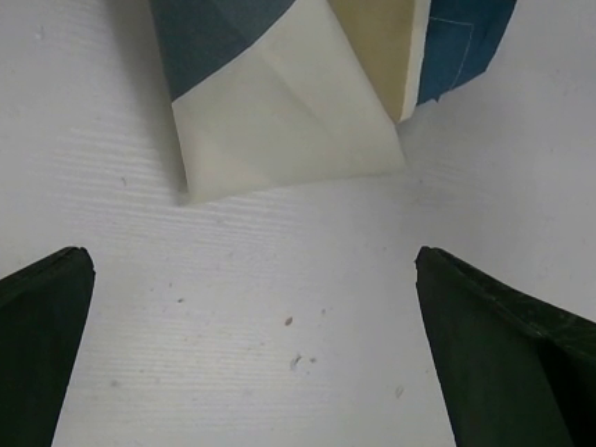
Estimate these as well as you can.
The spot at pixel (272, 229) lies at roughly 31.8cm from the camera.
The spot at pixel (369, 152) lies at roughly 30.9cm from the camera.
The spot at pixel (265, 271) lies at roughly 32.1cm from the camera.
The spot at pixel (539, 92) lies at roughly 39.7cm from the camera.
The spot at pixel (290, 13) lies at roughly 22.6cm from the camera.
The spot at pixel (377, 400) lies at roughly 38.0cm from the camera.
